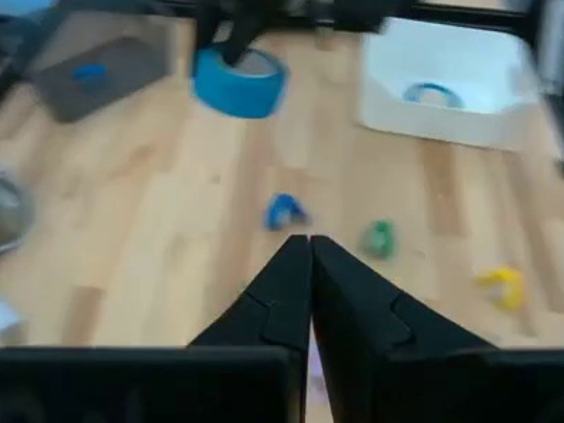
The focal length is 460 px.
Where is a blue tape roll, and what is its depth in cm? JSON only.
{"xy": [235, 92], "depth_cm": 29.3}
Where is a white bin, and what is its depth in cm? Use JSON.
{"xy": [471, 61], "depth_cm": 60.2}
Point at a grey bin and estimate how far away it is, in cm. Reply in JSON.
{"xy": [94, 50], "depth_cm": 67.0}
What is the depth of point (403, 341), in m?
0.06
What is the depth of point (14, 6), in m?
2.26
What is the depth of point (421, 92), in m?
0.59
